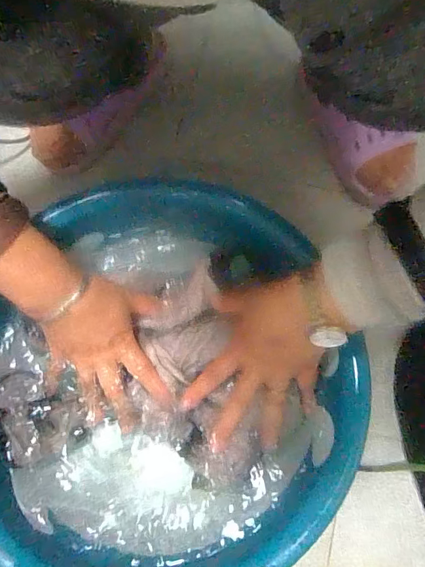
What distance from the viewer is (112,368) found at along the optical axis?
433 millimetres

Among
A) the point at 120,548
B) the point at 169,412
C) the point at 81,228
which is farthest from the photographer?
the point at 81,228

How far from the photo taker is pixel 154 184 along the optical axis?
0.471 m

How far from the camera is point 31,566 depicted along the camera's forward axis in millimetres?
343

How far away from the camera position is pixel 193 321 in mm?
445

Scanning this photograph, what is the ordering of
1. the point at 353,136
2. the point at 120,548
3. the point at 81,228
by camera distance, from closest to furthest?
the point at 120,548 → the point at 81,228 → the point at 353,136

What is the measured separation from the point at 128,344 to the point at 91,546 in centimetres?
18.0

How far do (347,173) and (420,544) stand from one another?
43.4 centimetres

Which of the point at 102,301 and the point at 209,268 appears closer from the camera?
the point at 102,301

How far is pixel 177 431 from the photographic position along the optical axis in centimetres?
41.4

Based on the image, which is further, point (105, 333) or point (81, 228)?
point (81, 228)

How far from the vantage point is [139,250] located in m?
0.469

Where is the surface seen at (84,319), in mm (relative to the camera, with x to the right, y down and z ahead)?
(-117, 34, 399)

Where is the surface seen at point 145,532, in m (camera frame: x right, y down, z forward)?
(-0.060, 0.222, 0.377)

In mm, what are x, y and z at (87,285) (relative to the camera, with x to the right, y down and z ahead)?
(-114, 2, 397)

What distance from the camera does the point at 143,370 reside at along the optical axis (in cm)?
43.6

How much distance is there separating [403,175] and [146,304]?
35.2 cm

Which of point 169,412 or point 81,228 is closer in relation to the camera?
point 169,412

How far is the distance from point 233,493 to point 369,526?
6.94 inches

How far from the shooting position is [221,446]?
1.307ft

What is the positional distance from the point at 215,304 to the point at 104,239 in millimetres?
137

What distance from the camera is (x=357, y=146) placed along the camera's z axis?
1.796 ft

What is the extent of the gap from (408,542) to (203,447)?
9.87 inches
